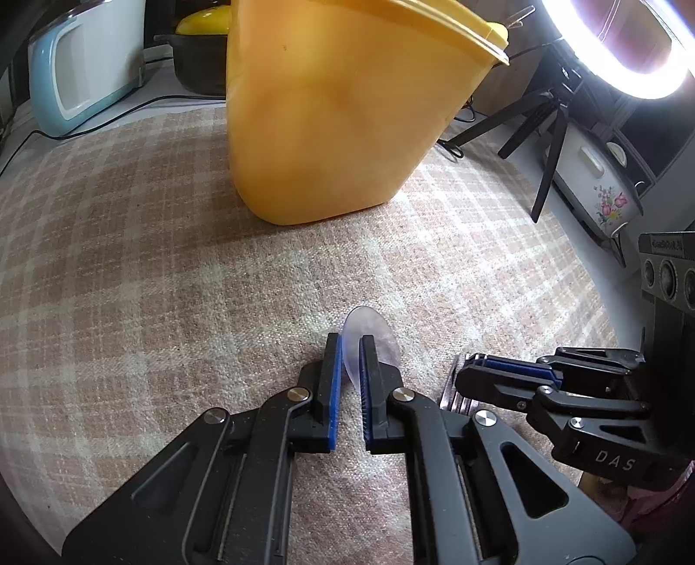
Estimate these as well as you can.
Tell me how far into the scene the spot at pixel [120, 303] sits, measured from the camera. 4.0 in
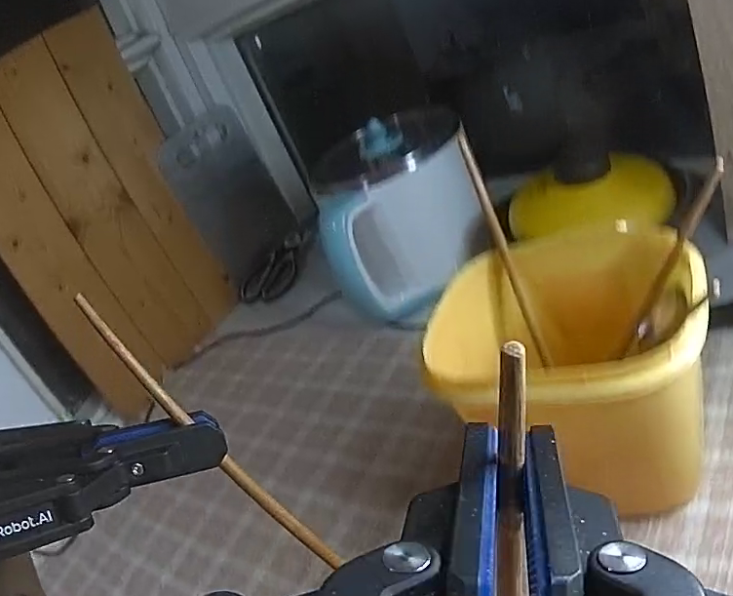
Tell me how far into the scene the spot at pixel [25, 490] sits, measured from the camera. 6.8 in
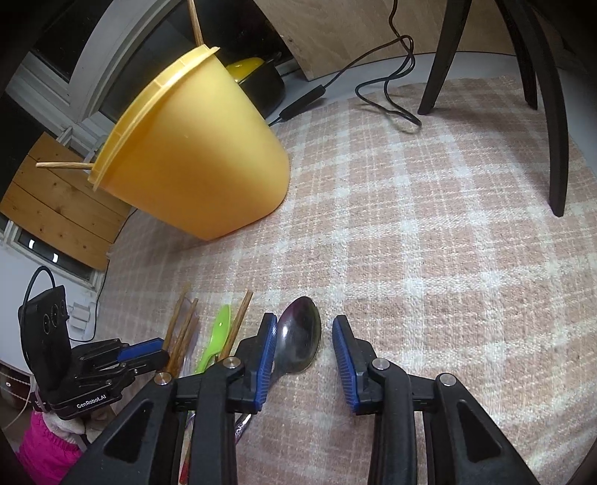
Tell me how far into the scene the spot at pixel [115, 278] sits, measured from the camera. 15.5 in
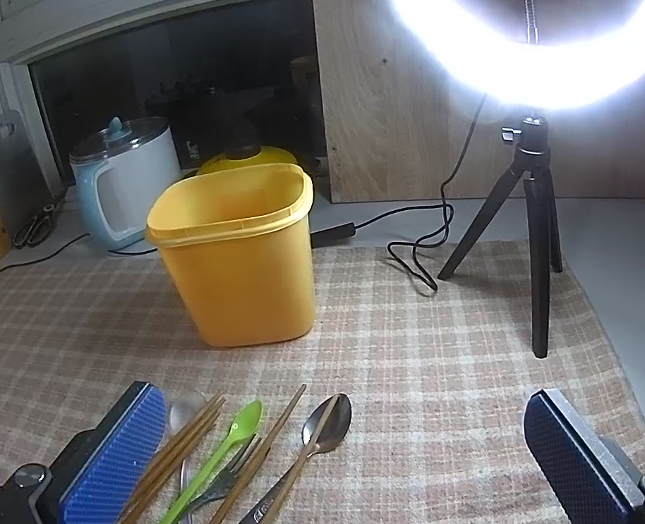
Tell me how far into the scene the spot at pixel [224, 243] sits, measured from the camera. 13.3 in
